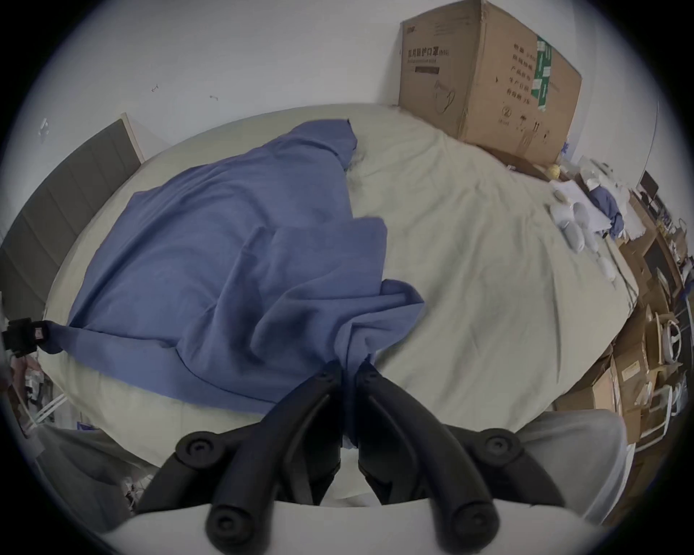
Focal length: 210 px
Which of the spot at pixel x=346, y=354 and the spot at pixel x=295, y=325 is at the greater distance from the camera? -> spot at pixel x=295, y=325
Is the spot at pixel x=459, y=206 nearer the camera than the spot at pixel x=236, y=238, or is it the reverse? -> spot at pixel x=236, y=238
What's the range from the camera to the spot at pixel x=275, y=337? (in cm) -> 13.5
From the camera's point of view, is the spot at pixel x=249, y=196 more than 46 centimetres away? (Y/N) -> N.
How distant is the spot at pixel x=346, y=354 from the spot at pixel x=295, y=325? (in cm) -> 4.6
Camera distance of the spot at pixel x=382, y=360? (in cm) -> 13.9
How far from the spot at pixel x=249, y=196 is the spot at pixel x=382, y=360? (in cm) -> 24.7
Measure the straight-line distance from the spot at pixel x=236, y=238 to the spot at pixel x=275, y=337. (in cm) -> 12.5
